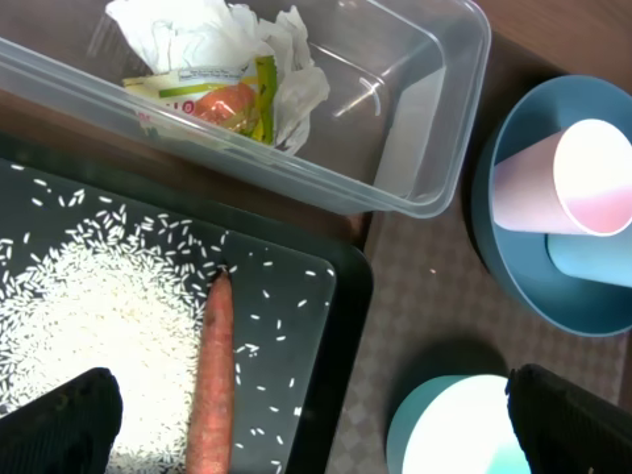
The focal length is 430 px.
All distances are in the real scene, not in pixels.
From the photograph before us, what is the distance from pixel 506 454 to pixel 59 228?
0.353 metres

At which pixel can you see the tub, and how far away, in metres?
(421, 91), 0.293 metres

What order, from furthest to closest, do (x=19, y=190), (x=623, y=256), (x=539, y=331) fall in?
(x=539, y=331) → (x=623, y=256) → (x=19, y=190)

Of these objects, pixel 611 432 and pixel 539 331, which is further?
pixel 539 331

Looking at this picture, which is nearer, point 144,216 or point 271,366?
point 144,216

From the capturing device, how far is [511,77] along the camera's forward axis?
375 millimetres

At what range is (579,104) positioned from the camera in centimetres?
35.7

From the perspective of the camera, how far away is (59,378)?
0.247 metres

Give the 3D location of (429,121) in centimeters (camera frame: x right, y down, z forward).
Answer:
(7.2, -7.3, 27.1)

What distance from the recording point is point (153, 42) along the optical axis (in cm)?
25.8

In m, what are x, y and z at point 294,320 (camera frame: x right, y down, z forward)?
(-0.015, 0.058, 0.294)

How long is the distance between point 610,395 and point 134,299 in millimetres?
409

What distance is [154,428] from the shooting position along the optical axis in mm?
261

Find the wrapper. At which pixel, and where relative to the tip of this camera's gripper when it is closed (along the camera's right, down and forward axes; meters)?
(220, 102), offset (-0.051, -0.109, 0.142)

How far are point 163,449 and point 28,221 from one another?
0.160 metres

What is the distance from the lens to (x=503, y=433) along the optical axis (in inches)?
12.92

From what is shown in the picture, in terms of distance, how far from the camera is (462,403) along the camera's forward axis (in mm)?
313

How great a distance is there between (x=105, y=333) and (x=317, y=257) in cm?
14.3

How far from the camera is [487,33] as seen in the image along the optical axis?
24.6cm
